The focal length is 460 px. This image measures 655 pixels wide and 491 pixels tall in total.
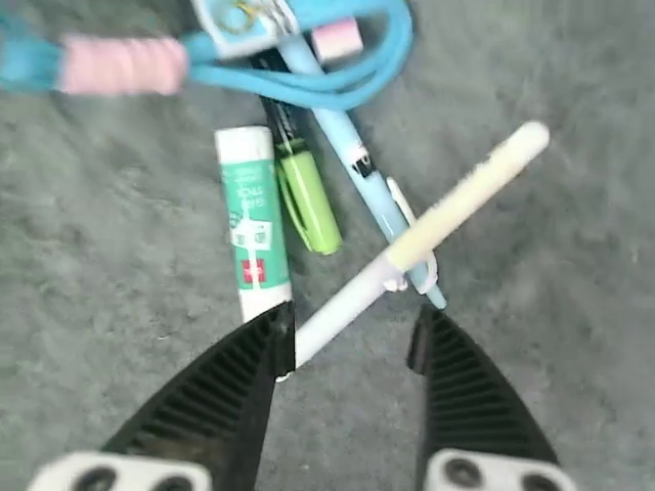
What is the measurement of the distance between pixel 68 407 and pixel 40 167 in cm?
10.3

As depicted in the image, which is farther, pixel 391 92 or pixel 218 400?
pixel 391 92

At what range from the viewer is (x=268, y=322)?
5.06 inches

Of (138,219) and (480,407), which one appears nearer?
(480,407)

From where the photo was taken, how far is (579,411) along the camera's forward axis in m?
0.215

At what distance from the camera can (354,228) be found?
0.198 meters

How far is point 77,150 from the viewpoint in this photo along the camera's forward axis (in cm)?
18.6

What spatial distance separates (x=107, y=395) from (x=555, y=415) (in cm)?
20.1

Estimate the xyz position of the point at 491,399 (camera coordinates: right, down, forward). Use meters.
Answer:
(0.032, 0.031, 0.095)

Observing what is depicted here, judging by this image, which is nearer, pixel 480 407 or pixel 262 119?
pixel 480 407

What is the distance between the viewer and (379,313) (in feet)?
0.668

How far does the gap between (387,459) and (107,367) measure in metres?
0.131

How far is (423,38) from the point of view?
190mm

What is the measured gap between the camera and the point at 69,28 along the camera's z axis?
180 mm

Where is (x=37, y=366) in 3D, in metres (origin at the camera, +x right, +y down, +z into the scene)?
(-0.128, 0.052, 0.198)

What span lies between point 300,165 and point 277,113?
0.88 inches

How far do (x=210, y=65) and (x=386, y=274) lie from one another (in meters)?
0.103

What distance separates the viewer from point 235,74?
0.170m

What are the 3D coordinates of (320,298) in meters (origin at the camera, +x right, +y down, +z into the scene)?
(-0.007, 0.023, 0.201)

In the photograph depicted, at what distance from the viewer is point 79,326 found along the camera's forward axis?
7.71 inches

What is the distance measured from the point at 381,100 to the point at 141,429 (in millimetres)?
153
